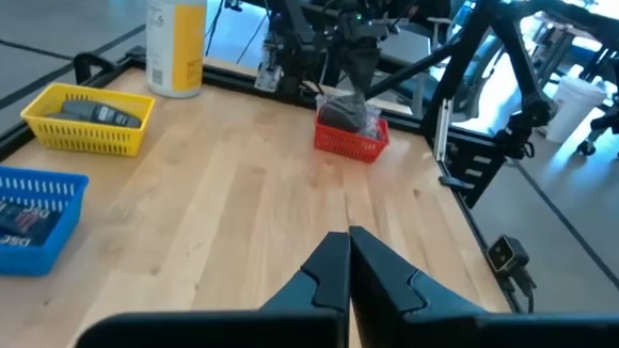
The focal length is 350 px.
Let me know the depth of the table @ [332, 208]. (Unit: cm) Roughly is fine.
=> 56 cm
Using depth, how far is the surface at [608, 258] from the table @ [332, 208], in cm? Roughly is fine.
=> 258 cm
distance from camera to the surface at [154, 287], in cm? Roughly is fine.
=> 37 cm
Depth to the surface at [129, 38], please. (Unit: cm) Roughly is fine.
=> 316 cm
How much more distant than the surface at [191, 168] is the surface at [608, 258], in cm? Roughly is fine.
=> 166 cm
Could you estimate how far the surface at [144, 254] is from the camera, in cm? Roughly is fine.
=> 40 cm
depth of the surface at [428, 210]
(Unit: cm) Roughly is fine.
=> 62 cm
